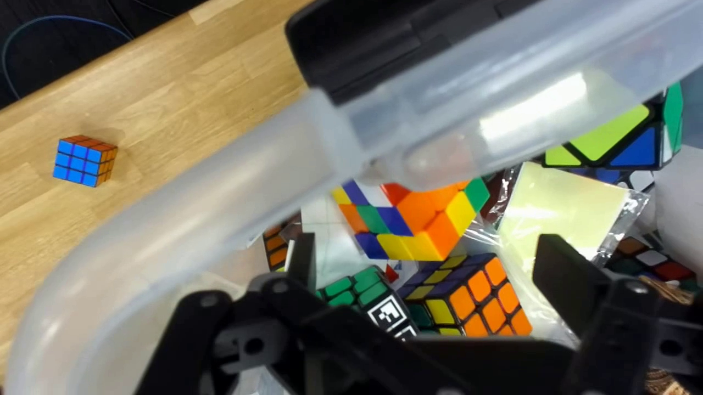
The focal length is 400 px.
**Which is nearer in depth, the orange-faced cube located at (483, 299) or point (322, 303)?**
Point (322, 303).

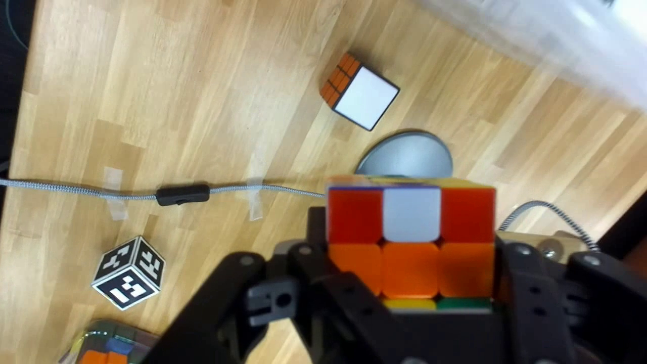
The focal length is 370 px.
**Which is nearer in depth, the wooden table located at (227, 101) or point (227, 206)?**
The wooden table located at (227, 101).

